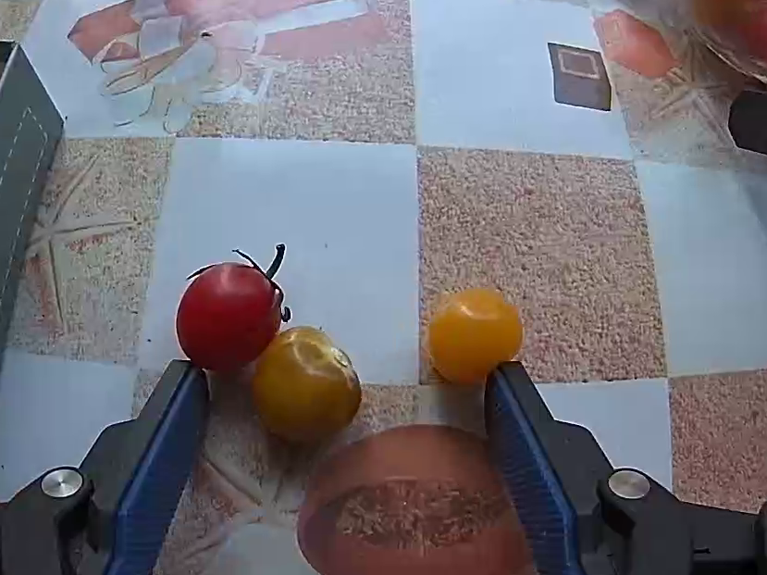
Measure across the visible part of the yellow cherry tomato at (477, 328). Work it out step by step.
Real size ≈ 2.1 cm
Endpoints: (432, 362), (511, 304)
Apparent size = √((511 − 432)² + (362 − 304)²) = 98 px
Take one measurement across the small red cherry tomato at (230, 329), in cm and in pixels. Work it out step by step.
Real size ≈ 2.1 cm
Endpoints: (229, 262), (232, 368)
Apparent size = √((232 − 229)² + (368 − 262)²) = 106 px
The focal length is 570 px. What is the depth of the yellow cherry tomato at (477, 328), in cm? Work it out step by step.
Depth = focal length × real size ÷ apparent size = 570 × 2.1 ÷ 98 = 12.2 cm
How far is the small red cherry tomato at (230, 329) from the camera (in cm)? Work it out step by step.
Depth = focal length × real size ÷ apparent size = 570 × 2.1 ÷ 106 = 11.3 cm
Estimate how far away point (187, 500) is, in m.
0.11
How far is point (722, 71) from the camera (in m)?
0.17
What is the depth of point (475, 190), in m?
0.15
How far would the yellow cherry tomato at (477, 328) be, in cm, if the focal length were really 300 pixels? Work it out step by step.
Depth = focal length × real size ÷ apparent size = 300 × 2.1 ÷ 98 = 6.4 cm
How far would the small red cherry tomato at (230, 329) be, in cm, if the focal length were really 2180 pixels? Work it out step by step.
Depth = focal length × real size ÷ apparent size = 2180 × 2.1 ÷ 106 = 43.2 cm
